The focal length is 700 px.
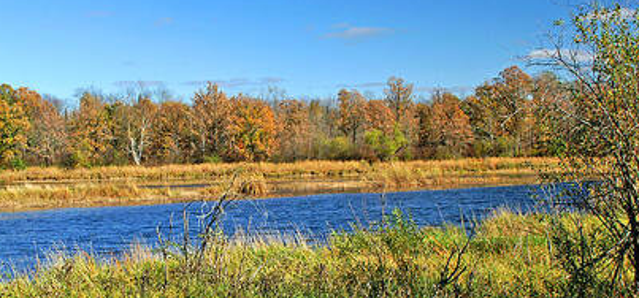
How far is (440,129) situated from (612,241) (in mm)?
70884

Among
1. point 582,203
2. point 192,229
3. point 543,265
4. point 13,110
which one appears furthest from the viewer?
point 13,110

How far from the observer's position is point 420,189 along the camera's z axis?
1735 inches

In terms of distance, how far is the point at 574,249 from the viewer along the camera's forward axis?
24.4 feet

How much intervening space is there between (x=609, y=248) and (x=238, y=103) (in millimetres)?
71880

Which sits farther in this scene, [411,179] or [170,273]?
[411,179]

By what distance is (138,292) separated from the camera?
6.98 m

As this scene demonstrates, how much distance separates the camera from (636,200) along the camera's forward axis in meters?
6.79

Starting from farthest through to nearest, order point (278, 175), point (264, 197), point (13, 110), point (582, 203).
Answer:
1. point (13, 110)
2. point (278, 175)
3. point (264, 197)
4. point (582, 203)

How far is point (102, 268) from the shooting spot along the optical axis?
35.1 ft

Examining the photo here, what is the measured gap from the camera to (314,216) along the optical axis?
93.5ft

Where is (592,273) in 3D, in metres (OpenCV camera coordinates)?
(2.53, 1.16, 6.73)

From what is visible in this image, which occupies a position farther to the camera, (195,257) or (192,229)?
(192,229)

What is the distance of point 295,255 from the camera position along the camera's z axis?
12183 millimetres

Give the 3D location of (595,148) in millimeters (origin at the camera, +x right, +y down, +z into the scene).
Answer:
(2746, -5, 7254)

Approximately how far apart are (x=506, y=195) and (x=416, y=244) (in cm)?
2893

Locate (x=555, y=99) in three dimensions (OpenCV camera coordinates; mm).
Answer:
(2426, -512, 7462)

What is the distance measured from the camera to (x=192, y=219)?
29180 millimetres

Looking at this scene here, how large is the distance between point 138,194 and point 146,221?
11.9m

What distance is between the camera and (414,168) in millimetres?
51889

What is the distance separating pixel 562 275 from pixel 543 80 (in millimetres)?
2167

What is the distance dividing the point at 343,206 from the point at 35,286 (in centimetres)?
2457

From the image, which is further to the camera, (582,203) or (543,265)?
(543,265)
